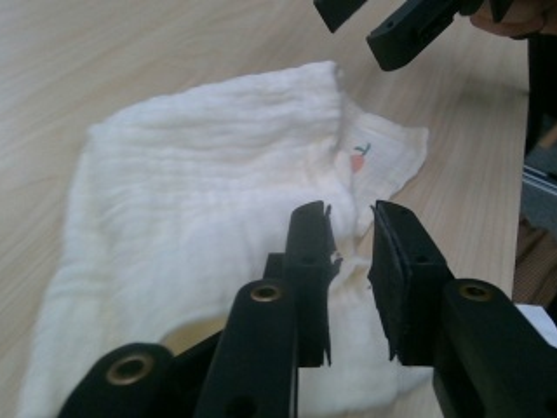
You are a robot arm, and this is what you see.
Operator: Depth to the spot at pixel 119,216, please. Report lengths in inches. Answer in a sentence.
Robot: Measured from the camera, the spot at pixel 119,216 is 6.9 in away.
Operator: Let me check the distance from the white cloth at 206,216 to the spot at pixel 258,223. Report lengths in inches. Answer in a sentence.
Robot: The segment joining the white cloth at 206,216 and the spot at pixel 258,223 has a length of 0.9 in.
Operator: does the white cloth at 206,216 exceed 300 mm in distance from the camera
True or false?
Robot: False.
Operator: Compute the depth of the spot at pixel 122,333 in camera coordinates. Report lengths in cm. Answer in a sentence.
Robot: Seen from the camera, the spot at pixel 122,333 lies at a depth of 15.3 cm.
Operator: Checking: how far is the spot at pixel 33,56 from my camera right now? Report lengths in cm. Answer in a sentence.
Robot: The camera sees the spot at pixel 33,56 at a depth of 25.5 cm.
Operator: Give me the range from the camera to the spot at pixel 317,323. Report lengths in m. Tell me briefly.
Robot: The spot at pixel 317,323 sits 0.074 m from the camera.
